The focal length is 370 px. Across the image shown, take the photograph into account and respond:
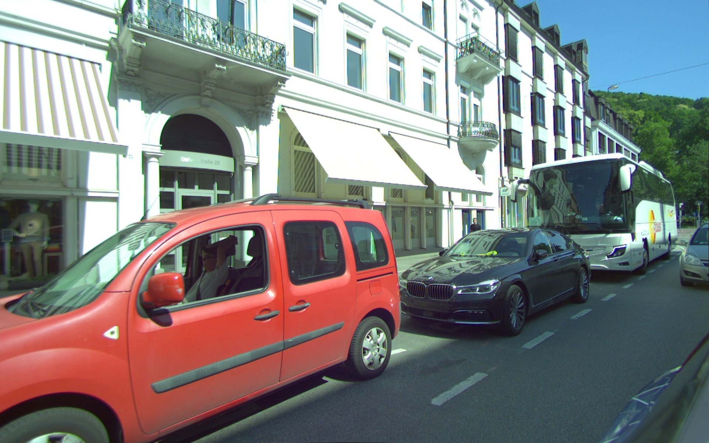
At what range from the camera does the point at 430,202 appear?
16795mm

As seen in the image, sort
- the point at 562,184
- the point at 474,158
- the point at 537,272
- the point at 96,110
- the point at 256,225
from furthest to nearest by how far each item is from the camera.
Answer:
the point at 474,158 > the point at 562,184 > the point at 96,110 > the point at 537,272 > the point at 256,225

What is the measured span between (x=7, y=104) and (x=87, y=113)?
41.6 inches

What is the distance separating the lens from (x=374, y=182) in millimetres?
10950

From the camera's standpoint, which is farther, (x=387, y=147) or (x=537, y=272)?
(x=387, y=147)

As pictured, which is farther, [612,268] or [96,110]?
[612,268]

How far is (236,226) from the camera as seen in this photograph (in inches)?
112

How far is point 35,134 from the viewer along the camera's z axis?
5591 millimetres

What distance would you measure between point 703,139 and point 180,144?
338 ft

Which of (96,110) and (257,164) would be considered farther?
(257,164)

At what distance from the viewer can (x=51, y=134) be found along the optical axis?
574cm

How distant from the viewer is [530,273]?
5.56m

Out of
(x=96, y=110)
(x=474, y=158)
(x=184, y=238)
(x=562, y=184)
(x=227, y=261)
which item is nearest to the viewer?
(x=184, y=238)

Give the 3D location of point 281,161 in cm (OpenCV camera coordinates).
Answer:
(-217, -171, 1159)

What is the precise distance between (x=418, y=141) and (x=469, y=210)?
19.1ft

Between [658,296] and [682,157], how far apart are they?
88.6 metres

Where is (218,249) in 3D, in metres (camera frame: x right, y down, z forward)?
(-1.34, 0.31, 3.71)

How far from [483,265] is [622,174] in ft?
20.2

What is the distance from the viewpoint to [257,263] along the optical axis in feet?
15.1

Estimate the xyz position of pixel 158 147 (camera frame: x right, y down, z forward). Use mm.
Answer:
(-4745, -1684, 9122)

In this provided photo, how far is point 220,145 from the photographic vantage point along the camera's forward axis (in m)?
10.9

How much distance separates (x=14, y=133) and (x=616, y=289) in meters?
11.8

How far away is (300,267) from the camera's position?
4.94 meters
